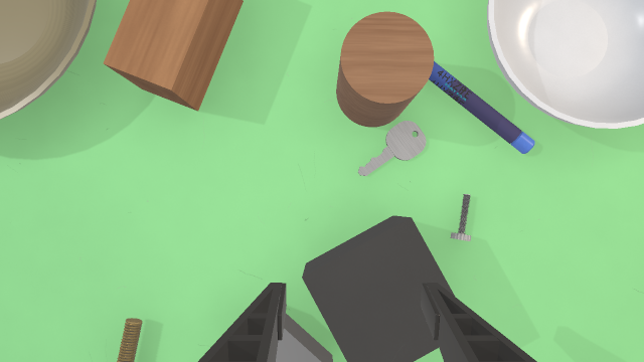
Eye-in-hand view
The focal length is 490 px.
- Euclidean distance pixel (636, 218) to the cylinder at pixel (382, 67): 19.7cm.
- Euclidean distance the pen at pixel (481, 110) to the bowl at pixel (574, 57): 7.1cm.
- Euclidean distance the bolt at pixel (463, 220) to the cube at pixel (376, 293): 8.7cm.
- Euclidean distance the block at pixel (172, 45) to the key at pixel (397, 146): 14.4cm.
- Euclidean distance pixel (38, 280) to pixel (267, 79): 19.0cm.
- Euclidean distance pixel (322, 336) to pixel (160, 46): 19.3cm.
